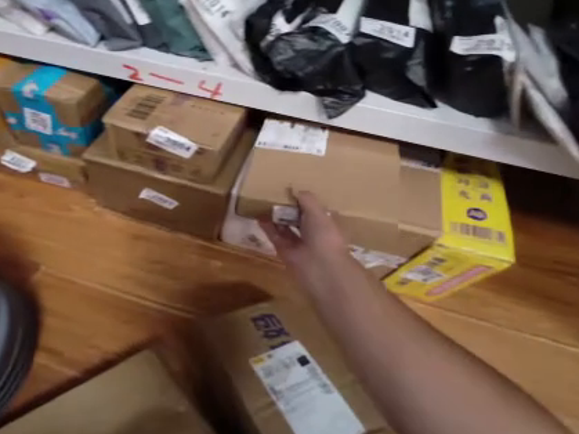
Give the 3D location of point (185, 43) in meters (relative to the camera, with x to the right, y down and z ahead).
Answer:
(-0.120, -0.271, 0.467)

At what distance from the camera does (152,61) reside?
0.484 metres

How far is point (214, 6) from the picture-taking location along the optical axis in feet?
1.357

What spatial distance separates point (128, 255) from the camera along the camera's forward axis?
0.694 meters

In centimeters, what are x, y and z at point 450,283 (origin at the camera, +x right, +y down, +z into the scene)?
(21.5, 11.6, 69.0)

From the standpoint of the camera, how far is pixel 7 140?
613mm

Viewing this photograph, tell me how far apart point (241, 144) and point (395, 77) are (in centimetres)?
23.1

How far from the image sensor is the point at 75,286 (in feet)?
2.096

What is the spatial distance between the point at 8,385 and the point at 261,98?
0.550 m

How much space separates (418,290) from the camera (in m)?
0.729

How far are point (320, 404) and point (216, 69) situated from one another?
0.522 m

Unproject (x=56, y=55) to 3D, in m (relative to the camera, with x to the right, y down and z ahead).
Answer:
(-0.303, -0.277, 0.486)

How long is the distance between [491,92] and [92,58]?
0.465 metres

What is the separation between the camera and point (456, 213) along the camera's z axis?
61.6 centimetres

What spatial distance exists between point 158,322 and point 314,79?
0.493 metres

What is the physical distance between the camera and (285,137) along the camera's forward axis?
54.0cm

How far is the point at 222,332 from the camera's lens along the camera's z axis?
1.846ft
